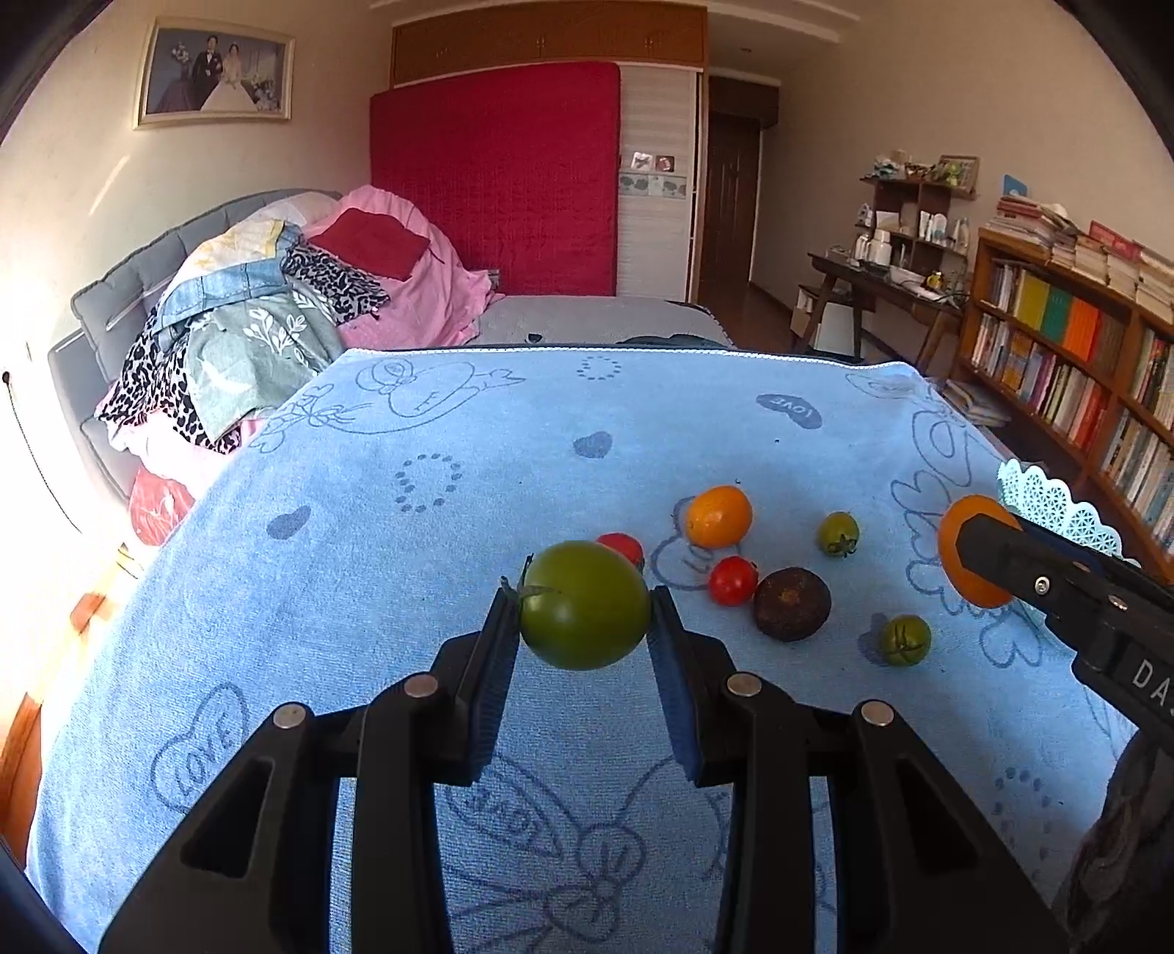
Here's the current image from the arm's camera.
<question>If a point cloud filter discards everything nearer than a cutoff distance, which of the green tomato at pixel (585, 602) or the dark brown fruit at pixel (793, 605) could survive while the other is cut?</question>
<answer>The dark brown fruit.</answer>
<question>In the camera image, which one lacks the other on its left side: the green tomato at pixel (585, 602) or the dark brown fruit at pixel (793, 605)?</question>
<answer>The green tomato.</answer>
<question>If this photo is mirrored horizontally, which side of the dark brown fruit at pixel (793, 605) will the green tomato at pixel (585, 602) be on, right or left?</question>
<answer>Right.</answer>
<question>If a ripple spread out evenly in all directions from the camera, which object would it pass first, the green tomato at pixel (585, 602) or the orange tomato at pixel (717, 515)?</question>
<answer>The green tomato.</answer>
